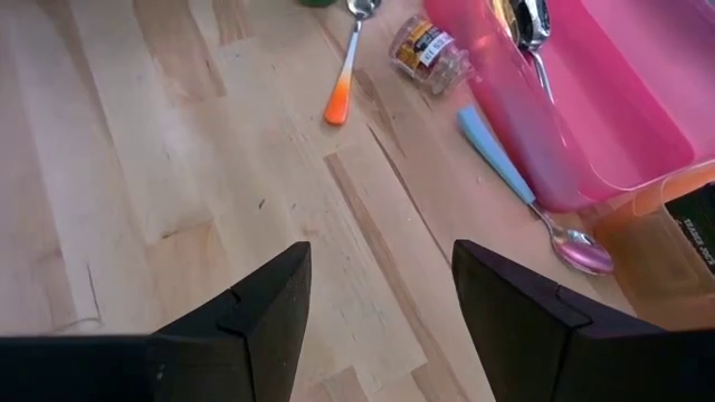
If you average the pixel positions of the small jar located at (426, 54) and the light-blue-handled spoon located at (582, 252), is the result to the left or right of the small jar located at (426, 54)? right
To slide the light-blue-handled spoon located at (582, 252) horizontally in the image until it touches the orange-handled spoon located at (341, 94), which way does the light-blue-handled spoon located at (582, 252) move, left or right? left
